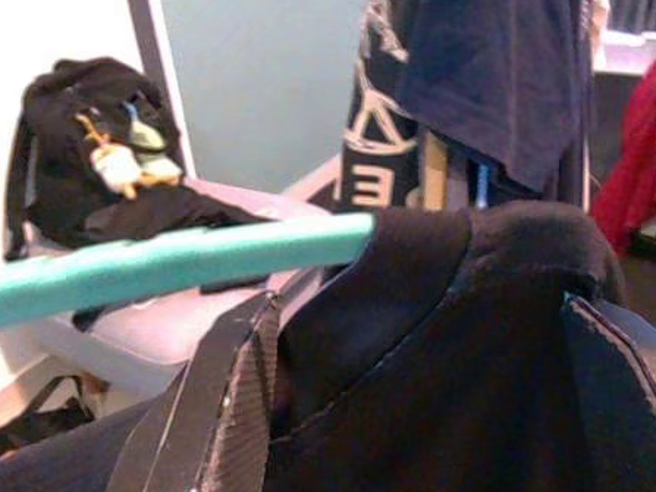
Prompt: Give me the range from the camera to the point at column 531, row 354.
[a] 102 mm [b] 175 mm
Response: a

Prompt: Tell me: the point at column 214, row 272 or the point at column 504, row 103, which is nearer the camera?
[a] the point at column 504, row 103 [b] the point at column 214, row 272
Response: b

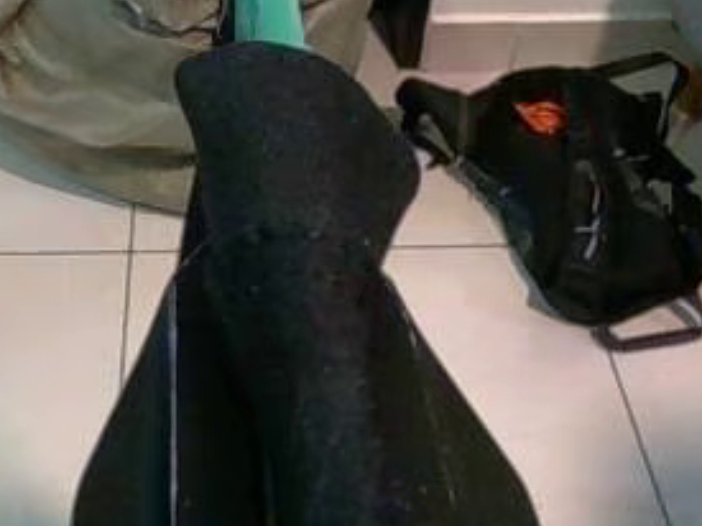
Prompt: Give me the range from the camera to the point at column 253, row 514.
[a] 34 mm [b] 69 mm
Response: b

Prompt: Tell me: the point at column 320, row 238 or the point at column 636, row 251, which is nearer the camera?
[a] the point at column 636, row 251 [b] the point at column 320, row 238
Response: b

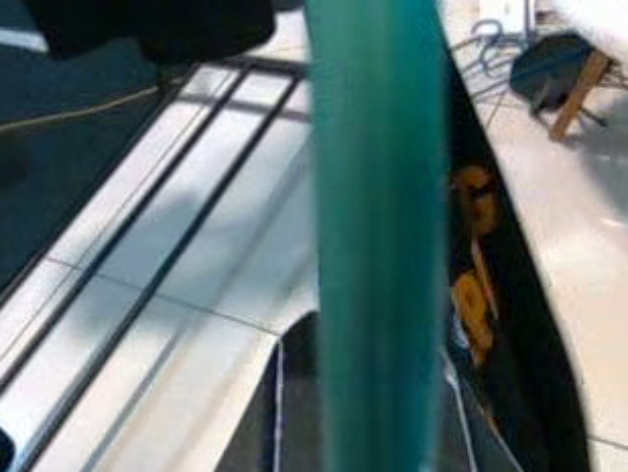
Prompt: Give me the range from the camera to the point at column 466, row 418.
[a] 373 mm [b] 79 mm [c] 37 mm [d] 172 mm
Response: b

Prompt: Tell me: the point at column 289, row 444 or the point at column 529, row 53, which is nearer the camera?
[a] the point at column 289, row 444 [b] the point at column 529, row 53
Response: a

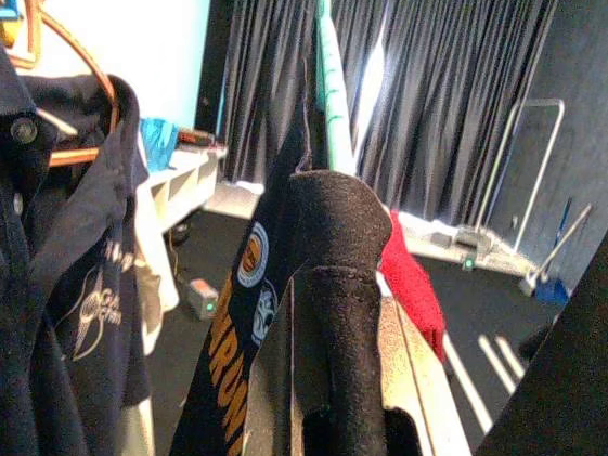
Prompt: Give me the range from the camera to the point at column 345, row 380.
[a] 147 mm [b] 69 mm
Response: b

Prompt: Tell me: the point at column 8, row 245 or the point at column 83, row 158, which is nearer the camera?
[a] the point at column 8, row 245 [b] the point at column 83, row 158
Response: a

